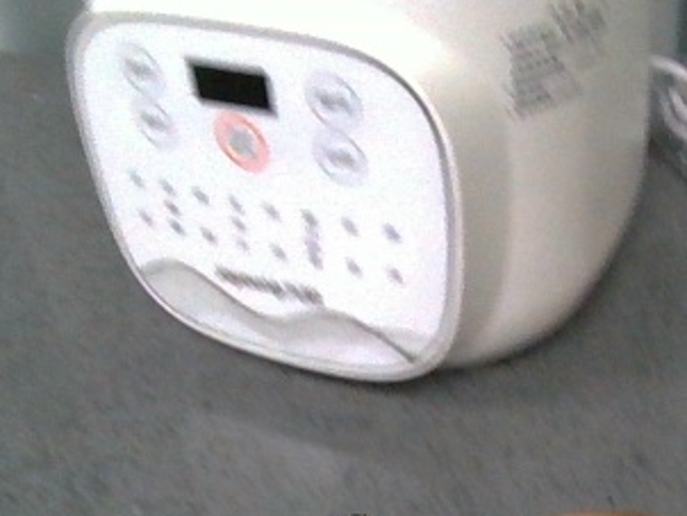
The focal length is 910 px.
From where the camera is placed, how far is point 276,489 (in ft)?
1.09

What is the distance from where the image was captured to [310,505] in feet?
1.07

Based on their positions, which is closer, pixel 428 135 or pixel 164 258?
pixel 428 135

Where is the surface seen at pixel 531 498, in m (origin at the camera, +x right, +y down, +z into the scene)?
(0.067, 0.086, 0.313)

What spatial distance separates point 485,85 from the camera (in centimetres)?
27.9

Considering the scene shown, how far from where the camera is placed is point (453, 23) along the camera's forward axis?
0.27 metres

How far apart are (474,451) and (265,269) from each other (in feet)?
0.34

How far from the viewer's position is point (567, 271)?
33.9cm

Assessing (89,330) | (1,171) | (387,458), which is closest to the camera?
(387,458)

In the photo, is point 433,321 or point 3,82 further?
point 3,82

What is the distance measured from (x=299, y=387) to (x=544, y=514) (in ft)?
0.40

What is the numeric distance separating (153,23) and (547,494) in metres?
0.20

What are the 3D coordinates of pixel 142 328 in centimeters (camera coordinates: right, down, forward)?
(-9.0, 3.3, 42.9)

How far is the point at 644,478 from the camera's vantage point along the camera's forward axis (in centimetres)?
31.4

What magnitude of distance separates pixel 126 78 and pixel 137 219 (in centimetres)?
6.0

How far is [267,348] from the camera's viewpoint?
1.190 feet

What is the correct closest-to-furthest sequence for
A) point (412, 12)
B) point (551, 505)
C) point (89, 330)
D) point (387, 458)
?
point (412, 12) → point (551, 505) → point (387, 458) → point (89, 330)

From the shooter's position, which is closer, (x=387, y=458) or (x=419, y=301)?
(x=419, y=301)

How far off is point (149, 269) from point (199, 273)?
27 mm

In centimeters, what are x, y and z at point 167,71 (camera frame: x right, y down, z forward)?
(-5.6, -6.0, 31.1)

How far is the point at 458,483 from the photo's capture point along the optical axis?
1.062ft

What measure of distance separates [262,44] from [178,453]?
0.16 metres

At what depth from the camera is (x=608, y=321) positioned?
39.4 centimetres
